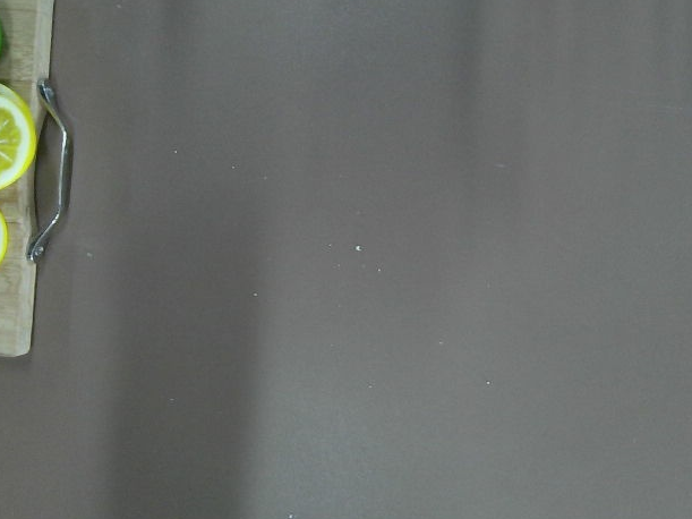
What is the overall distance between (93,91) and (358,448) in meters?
0.295

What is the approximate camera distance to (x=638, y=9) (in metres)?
0.345

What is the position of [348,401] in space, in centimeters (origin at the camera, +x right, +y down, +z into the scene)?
(0.2, 9.5, 34.8)

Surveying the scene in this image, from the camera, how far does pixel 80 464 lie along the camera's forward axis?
0.349 m

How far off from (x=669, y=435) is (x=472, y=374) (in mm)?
139

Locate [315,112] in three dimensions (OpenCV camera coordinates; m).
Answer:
(-0.020, -0.097, 0.347)

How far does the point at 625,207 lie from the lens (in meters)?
0.346

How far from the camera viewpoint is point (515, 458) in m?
0.348

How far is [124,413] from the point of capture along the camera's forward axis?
349mm

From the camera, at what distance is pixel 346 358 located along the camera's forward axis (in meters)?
0.348

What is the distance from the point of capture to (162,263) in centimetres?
34.8

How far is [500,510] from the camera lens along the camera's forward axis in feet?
1.143

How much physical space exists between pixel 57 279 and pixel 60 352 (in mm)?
49

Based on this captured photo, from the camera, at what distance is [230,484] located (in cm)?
34.9

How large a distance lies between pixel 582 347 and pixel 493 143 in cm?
14.8

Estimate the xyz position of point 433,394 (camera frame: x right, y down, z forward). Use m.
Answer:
(0.058, 0.090, 0.348)

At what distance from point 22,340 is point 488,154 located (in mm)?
327

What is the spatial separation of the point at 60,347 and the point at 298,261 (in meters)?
0.168
